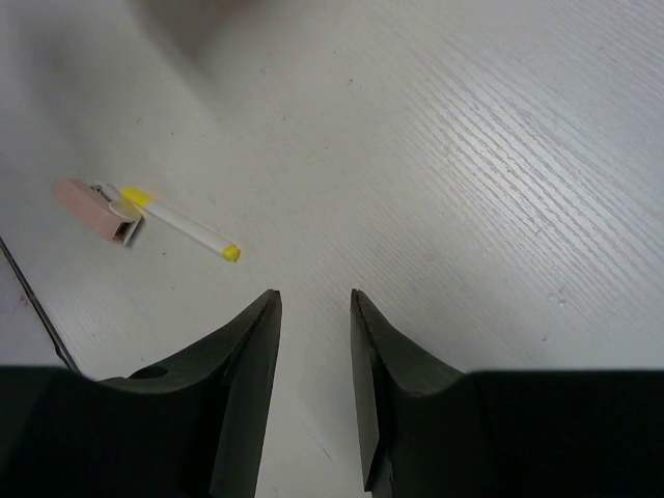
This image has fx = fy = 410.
measured fingertip distance to the pale yellow cap @ (x=130, y=192) (m): 0.260
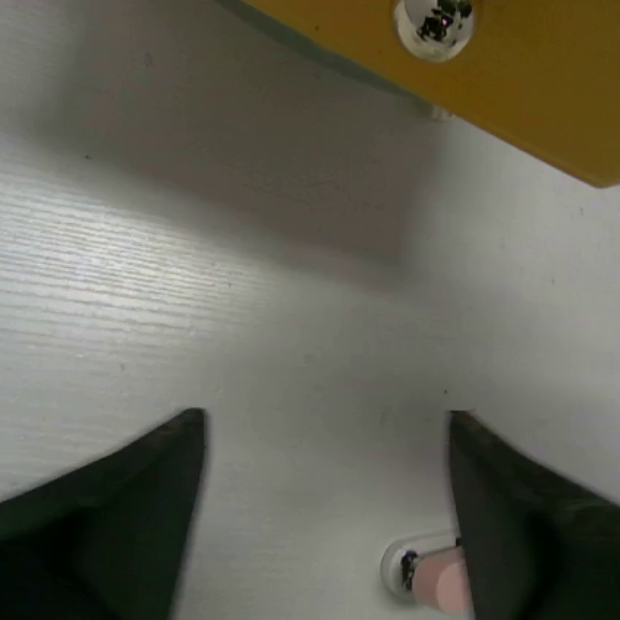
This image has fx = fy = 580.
measured fingertip distance to the shiny round knob @ (x=433, y=28) (m): 0.100
